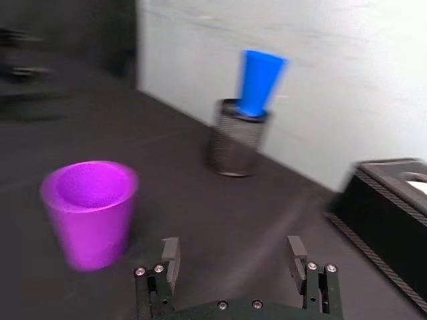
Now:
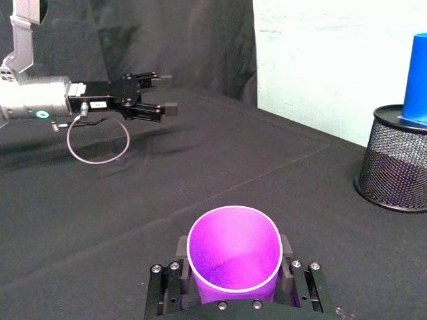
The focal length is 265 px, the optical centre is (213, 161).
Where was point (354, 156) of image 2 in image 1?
[208, 137]
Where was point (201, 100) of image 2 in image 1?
[76, 69]
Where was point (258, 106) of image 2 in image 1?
[139, 85]
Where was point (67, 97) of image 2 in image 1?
out of view
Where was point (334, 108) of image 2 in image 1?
[204, 97]
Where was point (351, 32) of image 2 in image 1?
[220, 34]
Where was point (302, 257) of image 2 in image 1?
[156, 208]
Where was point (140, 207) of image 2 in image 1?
[0, 172]
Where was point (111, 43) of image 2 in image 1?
out of view
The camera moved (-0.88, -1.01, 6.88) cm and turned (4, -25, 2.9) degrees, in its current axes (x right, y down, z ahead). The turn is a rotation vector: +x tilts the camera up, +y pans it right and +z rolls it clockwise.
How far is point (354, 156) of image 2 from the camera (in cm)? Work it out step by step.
In image 1: (208, 137)
Lens distortion: small
With the camera's turn undone = (208, 137) rotated by (-4, 25, -2.9) degrees = (329, 152)
Disparity in x = 329 − 354 = -25 px
Pixels from centre = 329 − 213 = 116 px
Depth = (focal length × move right − pixels from centre × move ahead) ÷ disparity = (265 × (-0.88) − 116 × 6.88) ÷ (-25) = (-233.2 − 798.08) ÷ (-25) = -1031.28 ÷ (-25) = 41.3 cm
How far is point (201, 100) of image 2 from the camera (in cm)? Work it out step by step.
In image 1: (76, 69)
Lens distortion: small
With the camera's turn undone = (76, 69) rotated by (-4, 25, -2.9) degrees = (200, 102)
Disparity in y = 102 − 100 = 2 px, too small to triangulate
Depth by eye ≈ 72.9 cm
